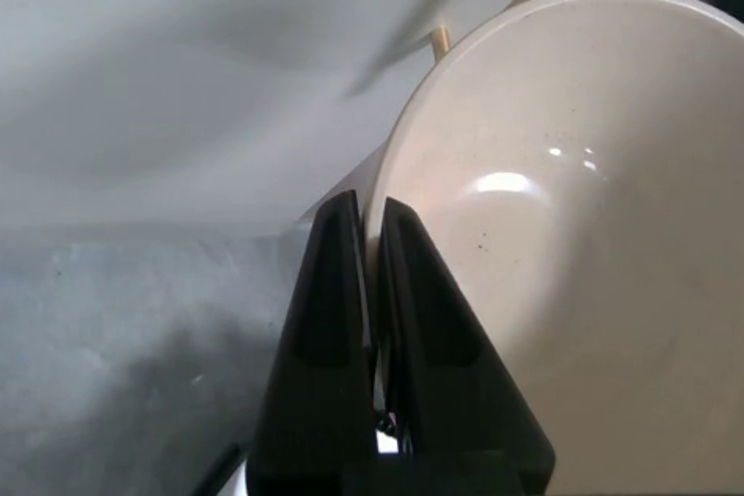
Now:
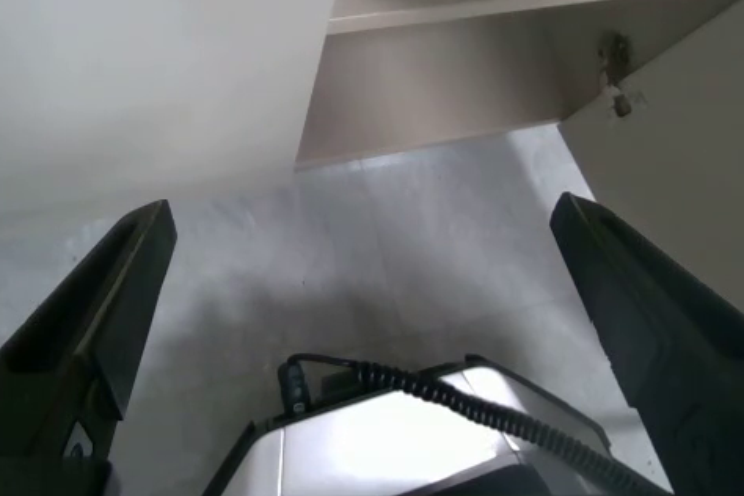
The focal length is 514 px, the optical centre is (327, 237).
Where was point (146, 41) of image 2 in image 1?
[262, 132]
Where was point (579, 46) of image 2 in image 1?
hidden
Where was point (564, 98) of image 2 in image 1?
hidden
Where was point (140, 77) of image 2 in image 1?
[236, 152]
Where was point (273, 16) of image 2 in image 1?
[357, 131]
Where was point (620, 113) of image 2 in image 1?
hidden
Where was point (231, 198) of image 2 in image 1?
[215, 238]
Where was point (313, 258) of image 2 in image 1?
[281, 302]
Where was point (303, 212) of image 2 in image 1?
[278, 260]
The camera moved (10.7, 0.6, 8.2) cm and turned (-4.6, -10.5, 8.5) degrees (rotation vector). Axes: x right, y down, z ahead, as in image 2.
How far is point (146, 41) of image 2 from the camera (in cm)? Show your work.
Match in image 1: (262, 132)
Lens distortion: small
Corrected for the turn = (262, 132) rotated by (4.6, 10.5, -8.5) degrees = (338, 93)
Shift in x = 338 - 146 = 192 px
Pixels from centre = 338 - 327 = 11 px
Depth = (focal length * move right - pixels from centre * move ahead) / shift = (514 * 10.7 - 11 * 8.2) / 192 = (5499.8 - 90.2) / 192 = 5409.6 / 192 = 28.2 cm
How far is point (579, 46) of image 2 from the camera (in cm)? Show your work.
Match in image 1: hidden, so can't triangulate
Estimated depth: about 63.3 cm
